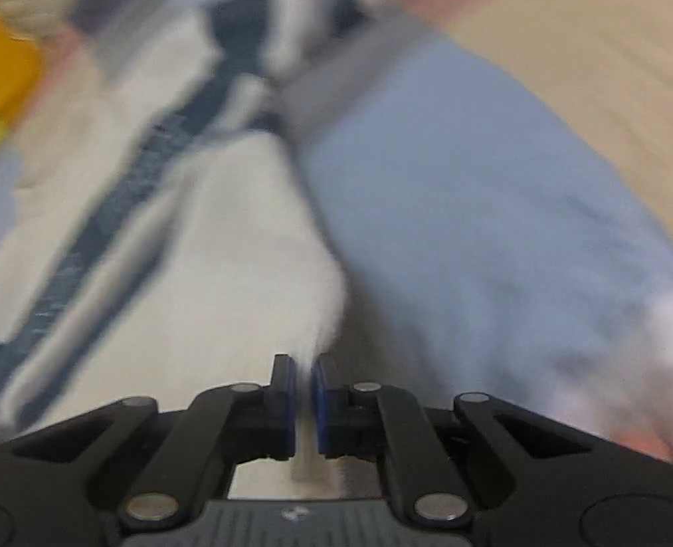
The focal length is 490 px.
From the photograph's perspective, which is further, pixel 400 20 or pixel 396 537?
pixel 400 20

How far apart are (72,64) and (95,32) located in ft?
0.245

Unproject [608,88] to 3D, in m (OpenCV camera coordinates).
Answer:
(0.174, -0.113, 0.261)

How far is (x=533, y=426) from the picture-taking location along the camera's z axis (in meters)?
0.083

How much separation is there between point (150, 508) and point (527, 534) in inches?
1.89

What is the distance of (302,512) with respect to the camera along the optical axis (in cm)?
5.9

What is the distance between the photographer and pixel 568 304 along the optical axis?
0.229m

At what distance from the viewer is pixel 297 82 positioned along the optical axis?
420mm

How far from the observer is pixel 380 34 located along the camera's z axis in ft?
1.283

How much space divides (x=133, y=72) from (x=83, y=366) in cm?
37.4

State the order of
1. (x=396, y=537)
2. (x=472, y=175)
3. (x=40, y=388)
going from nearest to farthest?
(x=396, y=537) → (x=472, y=175) → (x=40, y=388)

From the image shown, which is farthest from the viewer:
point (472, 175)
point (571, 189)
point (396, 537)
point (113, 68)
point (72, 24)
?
point (72, 24)

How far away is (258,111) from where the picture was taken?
397mm

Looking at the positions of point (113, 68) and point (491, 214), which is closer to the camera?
point (491, 214)

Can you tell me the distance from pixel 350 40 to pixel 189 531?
16.94 inches

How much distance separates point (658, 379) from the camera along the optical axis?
18.7 cm

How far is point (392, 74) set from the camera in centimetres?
36.4

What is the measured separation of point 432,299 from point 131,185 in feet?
1.124

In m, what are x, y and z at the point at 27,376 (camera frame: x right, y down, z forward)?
(-0.331, 0.117, 0.449)

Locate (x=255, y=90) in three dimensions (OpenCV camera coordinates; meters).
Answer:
(-0.070, -0.161, 0.408)

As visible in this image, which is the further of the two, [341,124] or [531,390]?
[341,124]

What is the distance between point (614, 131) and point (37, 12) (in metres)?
1.216

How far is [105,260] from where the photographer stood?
0.443 m
